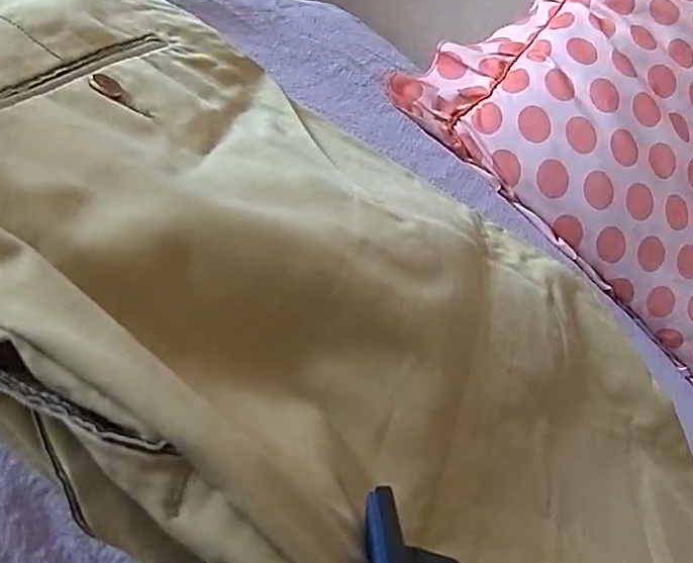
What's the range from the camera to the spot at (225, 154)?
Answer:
7.4 in
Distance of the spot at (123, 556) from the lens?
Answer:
4.3 in
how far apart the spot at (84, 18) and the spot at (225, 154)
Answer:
3.2 in
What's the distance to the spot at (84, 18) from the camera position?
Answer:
7.7 in
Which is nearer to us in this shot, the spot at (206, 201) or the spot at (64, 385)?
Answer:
the spot at (64, 385)
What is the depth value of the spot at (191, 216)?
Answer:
5.6 in
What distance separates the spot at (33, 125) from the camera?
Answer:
5.4 in
